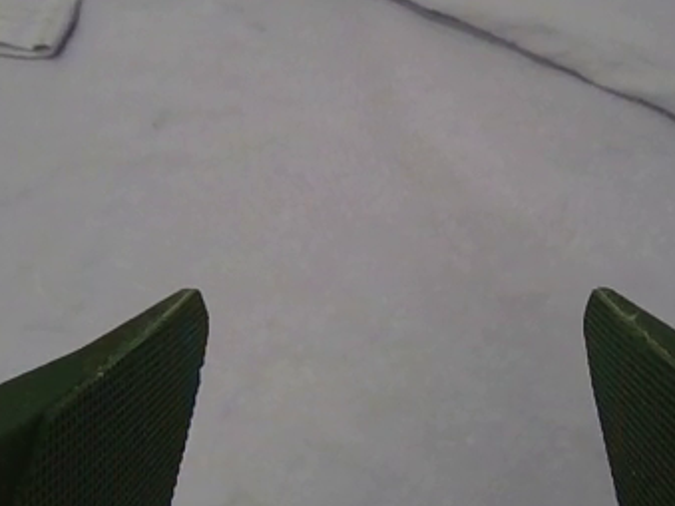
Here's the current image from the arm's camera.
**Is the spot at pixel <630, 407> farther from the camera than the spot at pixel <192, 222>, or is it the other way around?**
The spot at pixel <192, 222>

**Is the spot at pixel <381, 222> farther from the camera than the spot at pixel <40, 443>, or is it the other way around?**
The spot at pixel <381, 222>

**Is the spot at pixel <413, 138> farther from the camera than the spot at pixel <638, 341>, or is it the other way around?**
The spot at pixel <413, 138>

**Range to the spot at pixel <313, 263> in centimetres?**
29.0 cm

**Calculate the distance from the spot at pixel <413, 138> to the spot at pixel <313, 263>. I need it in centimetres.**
5.9 cm

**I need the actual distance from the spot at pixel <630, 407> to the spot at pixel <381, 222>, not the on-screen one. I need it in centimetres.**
17.1 cm

